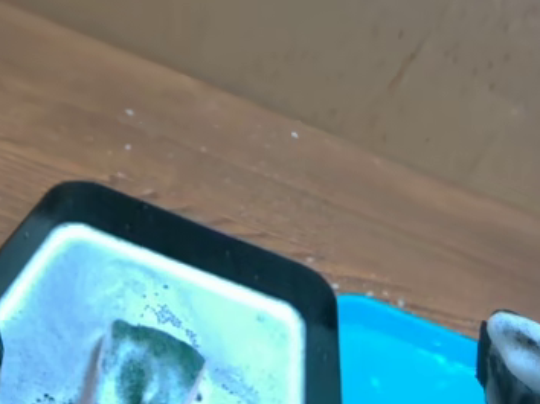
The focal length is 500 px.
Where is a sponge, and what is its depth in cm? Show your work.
Location: (145, 368)
Endpoints: (90, 371), (190, 403)
Apparent size = √((190 − 90)² + (403 − 371)²) = 105 px
Actual size ≈ 5.0 cm
Distance = focal length × actual size ÷ apparent size = 500 × 5.0 ÷ 105 = 23.8 cm
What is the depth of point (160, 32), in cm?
60.0
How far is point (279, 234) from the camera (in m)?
0.414
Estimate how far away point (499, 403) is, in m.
0.089
